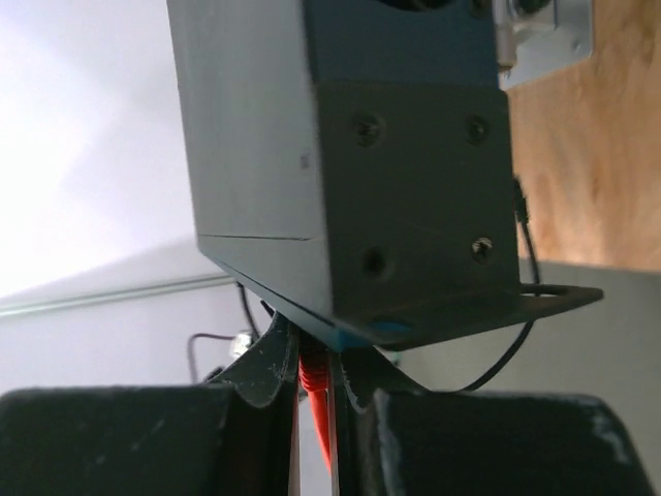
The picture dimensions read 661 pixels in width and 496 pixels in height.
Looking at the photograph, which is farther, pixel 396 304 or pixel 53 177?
pixel 53 177

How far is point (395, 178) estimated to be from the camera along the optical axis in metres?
0.088

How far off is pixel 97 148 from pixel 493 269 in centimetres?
74.9

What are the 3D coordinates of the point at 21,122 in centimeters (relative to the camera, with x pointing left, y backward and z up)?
(46.1, -59.6, 19.3)

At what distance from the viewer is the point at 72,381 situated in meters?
0.994

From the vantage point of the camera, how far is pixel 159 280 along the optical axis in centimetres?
115.6

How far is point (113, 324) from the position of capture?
1.079 m

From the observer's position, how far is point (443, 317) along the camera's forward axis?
0.084m

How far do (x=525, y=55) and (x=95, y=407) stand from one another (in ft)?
1.479

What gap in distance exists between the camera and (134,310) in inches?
43.75

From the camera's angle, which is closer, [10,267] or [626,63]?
[626,63]

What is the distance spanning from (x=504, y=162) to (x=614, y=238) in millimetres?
307

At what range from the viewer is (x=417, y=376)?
2.143ft

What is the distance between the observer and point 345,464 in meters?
0.054

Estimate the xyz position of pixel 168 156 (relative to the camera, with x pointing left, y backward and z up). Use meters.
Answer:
(0.299, -0.746, 0.176)

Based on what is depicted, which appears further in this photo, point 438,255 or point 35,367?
point 35,367

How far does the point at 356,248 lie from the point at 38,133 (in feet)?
2.393

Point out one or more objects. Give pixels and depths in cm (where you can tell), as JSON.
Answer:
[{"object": "switch", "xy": [341, 155], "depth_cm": 8.5}, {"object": "red plug", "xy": [316, 374]}]
